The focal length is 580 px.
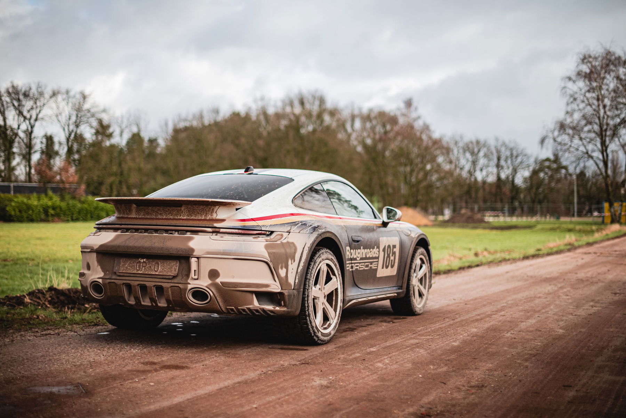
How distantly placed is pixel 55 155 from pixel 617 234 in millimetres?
38079

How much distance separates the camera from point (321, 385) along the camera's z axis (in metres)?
3.77

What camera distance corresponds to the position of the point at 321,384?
3.78 metres

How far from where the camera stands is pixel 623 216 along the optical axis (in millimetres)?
49969

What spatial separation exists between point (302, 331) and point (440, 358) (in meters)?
1.13

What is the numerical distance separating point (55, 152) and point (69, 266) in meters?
34.8

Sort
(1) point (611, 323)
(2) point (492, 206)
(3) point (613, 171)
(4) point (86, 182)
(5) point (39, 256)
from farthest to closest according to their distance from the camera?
(2) point (492, 206) → (3) point (613, 171) → (4) point (86, 182) → (5) point (39, 256) → (1) point (611, 323)

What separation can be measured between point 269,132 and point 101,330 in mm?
39610

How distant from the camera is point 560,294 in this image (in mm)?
8672

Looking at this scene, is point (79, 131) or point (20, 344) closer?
point (20, 344)

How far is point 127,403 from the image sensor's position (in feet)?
10.8

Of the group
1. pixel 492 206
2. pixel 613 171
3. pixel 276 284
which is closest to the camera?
pixel 276 284

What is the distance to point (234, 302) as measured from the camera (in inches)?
174

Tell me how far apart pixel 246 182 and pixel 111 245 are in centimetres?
133

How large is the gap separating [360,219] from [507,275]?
659 cm

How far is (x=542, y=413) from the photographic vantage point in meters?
3.33

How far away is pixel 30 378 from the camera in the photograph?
12.3ft

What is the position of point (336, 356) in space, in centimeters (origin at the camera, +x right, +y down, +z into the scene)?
(19, 117, 462)

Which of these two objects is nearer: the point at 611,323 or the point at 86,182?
the point at 611,323

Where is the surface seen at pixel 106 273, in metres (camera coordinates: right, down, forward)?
(-1.68, 0.53, 4.73)

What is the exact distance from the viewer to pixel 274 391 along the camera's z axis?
142 inches

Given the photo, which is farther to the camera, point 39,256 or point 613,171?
point 613,171

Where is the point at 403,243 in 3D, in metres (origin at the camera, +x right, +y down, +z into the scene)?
(1.05, 0.40, 6.71)
